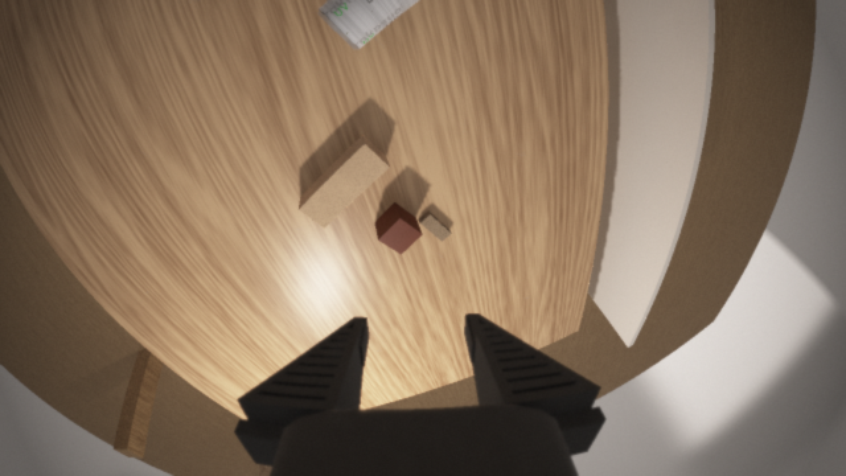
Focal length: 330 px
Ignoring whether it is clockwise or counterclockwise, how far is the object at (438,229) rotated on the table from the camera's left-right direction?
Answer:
50 deg
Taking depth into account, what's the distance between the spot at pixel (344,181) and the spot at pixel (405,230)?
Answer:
4.4 in
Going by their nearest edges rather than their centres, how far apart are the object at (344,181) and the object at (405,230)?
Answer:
2.4 in
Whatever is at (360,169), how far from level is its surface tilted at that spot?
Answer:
0 deg
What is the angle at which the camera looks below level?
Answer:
51 deg
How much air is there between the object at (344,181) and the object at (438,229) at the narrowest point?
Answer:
4.4 in
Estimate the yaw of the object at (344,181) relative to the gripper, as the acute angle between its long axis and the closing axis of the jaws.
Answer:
39 deg
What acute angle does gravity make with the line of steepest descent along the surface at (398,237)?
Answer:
90 deg
